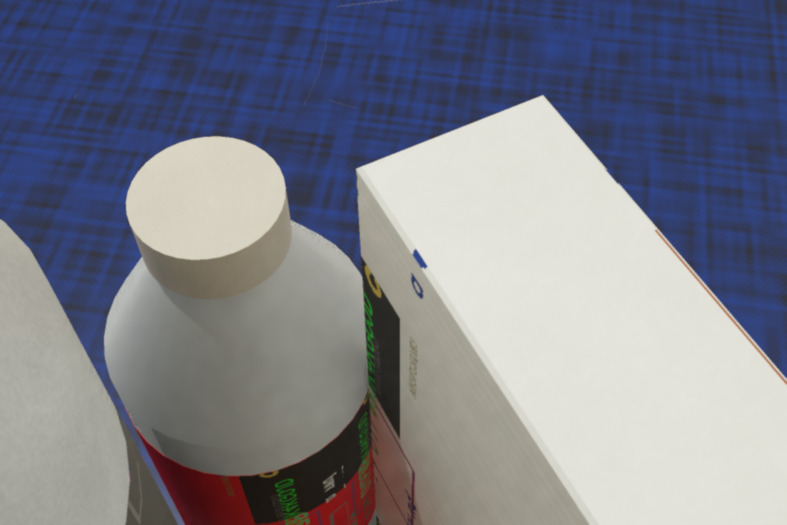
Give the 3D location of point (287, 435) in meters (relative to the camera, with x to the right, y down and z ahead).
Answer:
(-0.022, 0.036, 0.202)

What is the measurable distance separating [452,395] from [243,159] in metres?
0.063

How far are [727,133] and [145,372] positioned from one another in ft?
0.921

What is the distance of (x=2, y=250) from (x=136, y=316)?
0.080 m

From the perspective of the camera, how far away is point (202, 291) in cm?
18.1

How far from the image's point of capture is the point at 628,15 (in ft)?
1.429

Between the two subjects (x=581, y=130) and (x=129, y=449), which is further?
(x=581, y=130)

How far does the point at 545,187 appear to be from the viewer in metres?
0.158

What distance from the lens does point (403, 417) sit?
20.3 cm

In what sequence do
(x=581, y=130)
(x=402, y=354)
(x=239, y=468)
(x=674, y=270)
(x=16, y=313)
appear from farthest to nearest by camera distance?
(x=581, y=130) > (x=239, y=468) > (x=402, y=354) > (x=674, y=270) > (x=16, y=313)

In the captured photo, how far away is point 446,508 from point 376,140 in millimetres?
219

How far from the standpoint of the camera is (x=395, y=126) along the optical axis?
0.397 meters

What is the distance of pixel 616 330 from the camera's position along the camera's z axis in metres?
0.142

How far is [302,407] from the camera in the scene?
0.202 metres

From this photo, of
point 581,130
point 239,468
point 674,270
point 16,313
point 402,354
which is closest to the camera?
point 16,313

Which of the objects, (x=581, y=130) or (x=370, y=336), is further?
(x=581, y=130)

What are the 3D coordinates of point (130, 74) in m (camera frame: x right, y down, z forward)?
(-0.114, -0.082, 0.416)

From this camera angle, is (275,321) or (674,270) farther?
(275,321)

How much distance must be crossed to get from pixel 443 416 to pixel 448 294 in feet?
0.116

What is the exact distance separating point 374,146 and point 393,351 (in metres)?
0.213

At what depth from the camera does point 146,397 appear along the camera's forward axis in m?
0.202

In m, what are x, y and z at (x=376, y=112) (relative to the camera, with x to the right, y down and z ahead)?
(-0.007, -0.063, 0.401)

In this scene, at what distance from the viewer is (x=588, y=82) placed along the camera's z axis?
41.1cm
